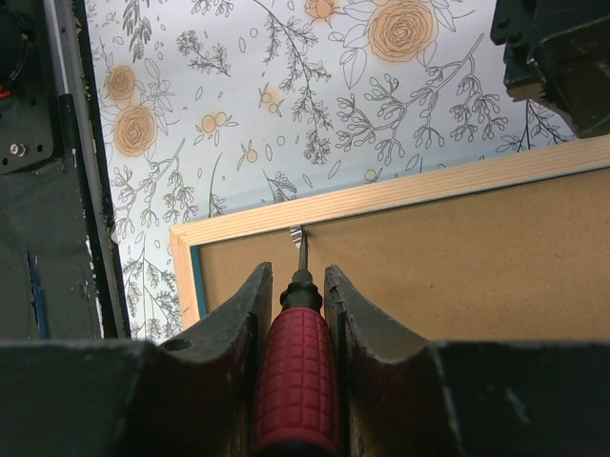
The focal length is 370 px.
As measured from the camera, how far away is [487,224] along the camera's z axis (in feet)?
0.654

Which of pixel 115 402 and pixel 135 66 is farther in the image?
pixel 135 66

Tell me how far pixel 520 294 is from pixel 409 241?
0.063 meters

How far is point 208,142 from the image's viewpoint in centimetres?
26.3

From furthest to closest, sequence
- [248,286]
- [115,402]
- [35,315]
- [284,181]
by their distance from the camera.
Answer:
[35,315] > [284,181] > [248,286] > [115,402]

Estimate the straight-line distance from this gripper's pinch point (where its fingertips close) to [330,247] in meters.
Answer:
0.079

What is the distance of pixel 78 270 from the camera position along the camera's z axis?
0.295 metres

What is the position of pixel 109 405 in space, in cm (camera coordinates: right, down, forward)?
(-1.6, 1.5, 3.1)

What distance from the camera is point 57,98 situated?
305 millimetres

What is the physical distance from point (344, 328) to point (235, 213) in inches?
6.20

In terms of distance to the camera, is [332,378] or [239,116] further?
[239,116]

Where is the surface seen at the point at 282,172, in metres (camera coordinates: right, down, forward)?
(-0.014, -0.038, 0.246)

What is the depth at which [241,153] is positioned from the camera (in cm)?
25.5

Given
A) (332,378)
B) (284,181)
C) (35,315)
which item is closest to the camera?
(332,378)

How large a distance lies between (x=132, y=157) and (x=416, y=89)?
209 mm

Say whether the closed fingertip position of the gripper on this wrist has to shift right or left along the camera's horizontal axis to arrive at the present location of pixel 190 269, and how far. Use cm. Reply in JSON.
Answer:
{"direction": "left", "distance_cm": 7.2}

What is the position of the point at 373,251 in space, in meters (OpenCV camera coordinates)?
(0.041, 0.013, 0.218)

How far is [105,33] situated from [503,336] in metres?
0.352

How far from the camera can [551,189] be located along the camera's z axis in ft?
0.625

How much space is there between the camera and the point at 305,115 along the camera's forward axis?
0.242m

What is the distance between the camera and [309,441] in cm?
7.6

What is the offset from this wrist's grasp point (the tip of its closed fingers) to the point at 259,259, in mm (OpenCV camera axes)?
(-26, 1, 90)

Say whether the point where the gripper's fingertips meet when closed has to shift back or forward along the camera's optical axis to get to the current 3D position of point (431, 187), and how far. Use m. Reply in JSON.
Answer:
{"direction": "forward", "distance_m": 0.050}

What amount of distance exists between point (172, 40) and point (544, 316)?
300 millimetres

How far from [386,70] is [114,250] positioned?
237 mm

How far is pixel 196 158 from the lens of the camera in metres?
0.266

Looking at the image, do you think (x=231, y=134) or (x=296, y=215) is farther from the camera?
(x=231, y=134)
